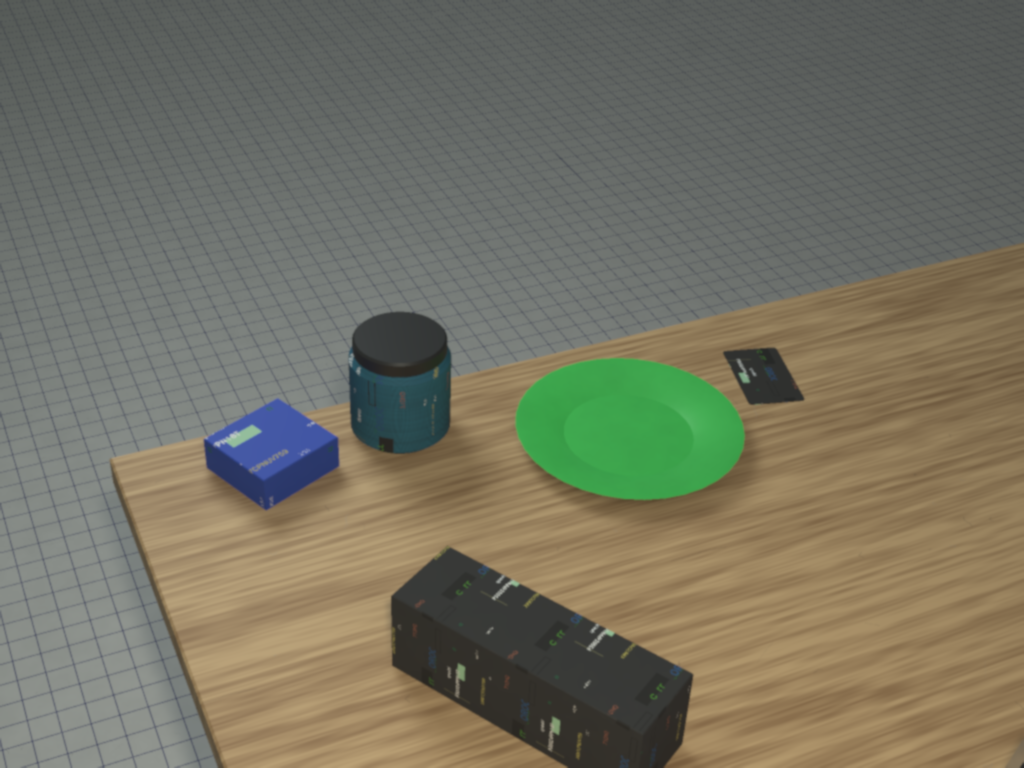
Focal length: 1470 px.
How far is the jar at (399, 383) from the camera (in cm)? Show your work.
Physical size ≈ 12.1 cm
Edge pixels: (399, 312), (399, 453)
Size in pixels = 453 - 312 = 141 px
Distance = focal length * physical size / size in pixels = 1470 * 12.1 / 141 = 126.1 cm
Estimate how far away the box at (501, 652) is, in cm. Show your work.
Physical size ≈ 22.4 cm
Edge pixels: (391, 595), (679, 746)
Size in pixels = sqrt((679 - 391)^2 + (746 - 595)^2) = 325 px
Distance = focal length * physical size / size in pixels = 1470 * 22.4 / 325 = 101.3 cm
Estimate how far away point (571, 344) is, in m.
2.991
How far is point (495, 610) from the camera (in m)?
1.025
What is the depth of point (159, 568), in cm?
114.9
